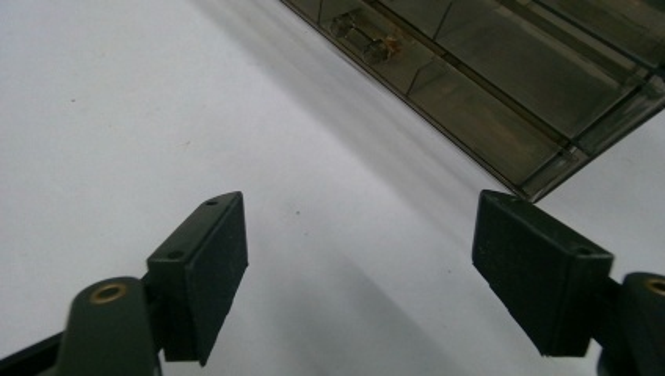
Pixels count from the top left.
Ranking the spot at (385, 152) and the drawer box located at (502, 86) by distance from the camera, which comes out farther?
The spot at (385, 152).
